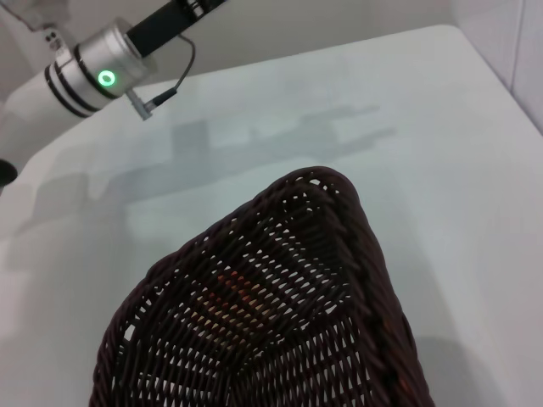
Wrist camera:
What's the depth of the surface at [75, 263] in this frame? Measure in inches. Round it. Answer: 22
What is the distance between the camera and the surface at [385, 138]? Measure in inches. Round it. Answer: 23
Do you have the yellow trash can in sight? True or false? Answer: false
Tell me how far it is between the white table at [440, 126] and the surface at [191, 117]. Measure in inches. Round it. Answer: 13
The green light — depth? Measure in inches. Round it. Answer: 18
